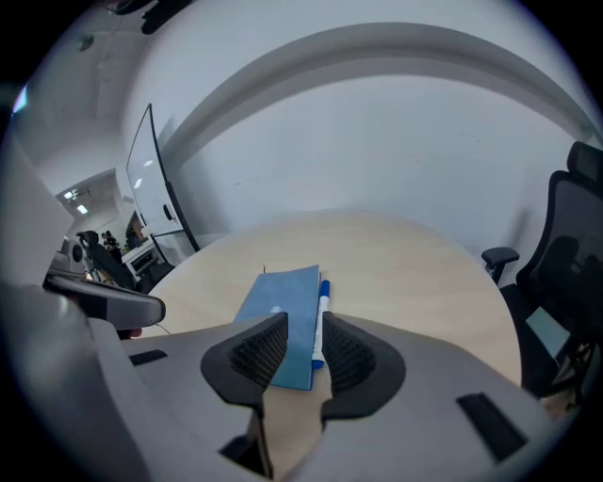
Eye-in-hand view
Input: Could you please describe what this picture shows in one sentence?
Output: A wide-angle view past a gripper's dark jaws shows a light wooden table with a blue notebook and a marker on it, with an office chair to the right and a large screen or board on a stand to the left.
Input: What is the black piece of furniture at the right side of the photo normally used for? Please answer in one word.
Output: Sitting
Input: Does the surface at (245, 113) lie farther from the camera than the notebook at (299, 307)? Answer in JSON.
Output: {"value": true}
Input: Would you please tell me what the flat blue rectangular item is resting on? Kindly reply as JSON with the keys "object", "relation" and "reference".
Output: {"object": "flat blue rectangular item", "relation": "on", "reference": "table"}
